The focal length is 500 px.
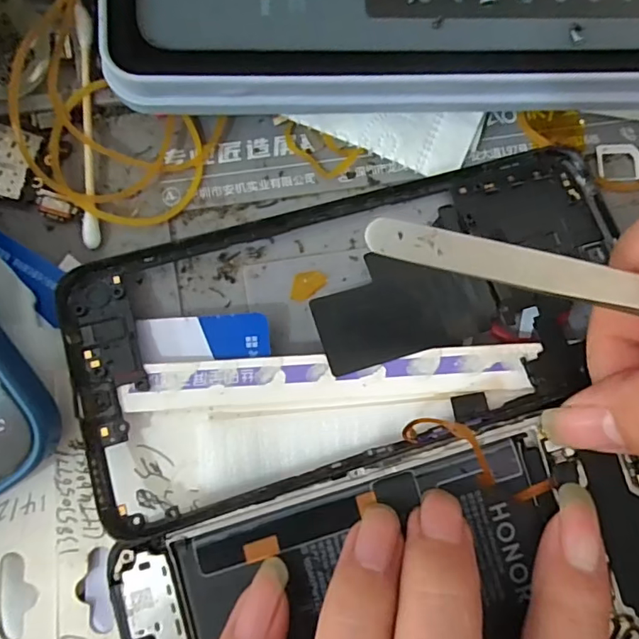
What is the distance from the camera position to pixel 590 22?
0.146m

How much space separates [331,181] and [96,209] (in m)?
0.073

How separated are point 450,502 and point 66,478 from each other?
10.3 cm

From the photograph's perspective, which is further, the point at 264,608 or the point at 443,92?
the point at 443,92

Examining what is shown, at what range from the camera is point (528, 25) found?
0.475 ft

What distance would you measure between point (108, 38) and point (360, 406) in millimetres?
119

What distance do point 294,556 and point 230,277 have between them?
0.270 feet

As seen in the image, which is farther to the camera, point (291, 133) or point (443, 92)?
point (291, 133)

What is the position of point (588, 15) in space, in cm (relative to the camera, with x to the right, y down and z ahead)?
(7.9, -8.9, 14.7)

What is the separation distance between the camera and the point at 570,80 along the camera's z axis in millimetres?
141

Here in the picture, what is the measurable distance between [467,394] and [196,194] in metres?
0.103

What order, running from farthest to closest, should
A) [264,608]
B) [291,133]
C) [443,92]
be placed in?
[291,133] → [443,92] → [264,608]

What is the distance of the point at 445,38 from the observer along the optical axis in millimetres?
143

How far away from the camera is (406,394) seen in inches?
5.64

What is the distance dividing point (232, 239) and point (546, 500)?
0.116 metres

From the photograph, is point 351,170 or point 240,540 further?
point 351,170

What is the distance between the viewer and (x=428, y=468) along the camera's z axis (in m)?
0.135

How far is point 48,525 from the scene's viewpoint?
0.439 ft

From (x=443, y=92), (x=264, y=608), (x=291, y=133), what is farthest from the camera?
(x=291, y=133)

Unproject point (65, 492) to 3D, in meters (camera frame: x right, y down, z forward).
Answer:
(-0.069, 0.047, 0.135)

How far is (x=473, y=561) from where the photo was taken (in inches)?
4.60

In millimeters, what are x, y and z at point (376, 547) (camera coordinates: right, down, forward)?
(14, 56, 120)

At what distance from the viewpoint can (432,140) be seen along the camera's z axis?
0.160 meters
